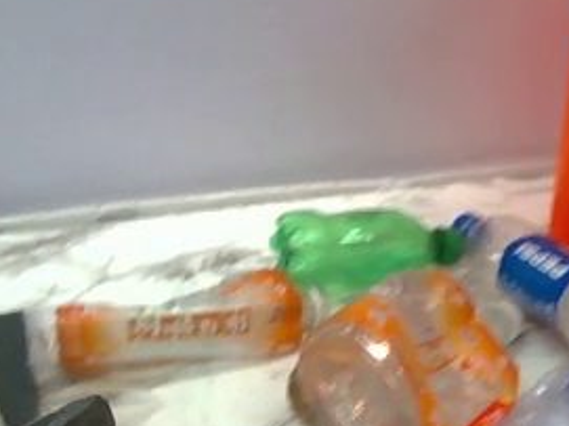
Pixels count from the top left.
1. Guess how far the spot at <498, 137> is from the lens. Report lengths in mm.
roughly 826 millimeters
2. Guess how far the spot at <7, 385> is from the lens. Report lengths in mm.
roughly 565 millimeters
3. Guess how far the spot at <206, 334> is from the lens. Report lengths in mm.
roughly 578 millimeters
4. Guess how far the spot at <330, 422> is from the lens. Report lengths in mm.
roughly 490 millimeters
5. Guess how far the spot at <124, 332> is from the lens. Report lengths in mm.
roughly 558 millimeters
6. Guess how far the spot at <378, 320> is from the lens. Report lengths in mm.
roughly 473 millimeters
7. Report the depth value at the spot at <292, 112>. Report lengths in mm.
roughly 775 millimeters
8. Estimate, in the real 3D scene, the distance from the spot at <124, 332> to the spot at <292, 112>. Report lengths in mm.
roughly 299 millimeters
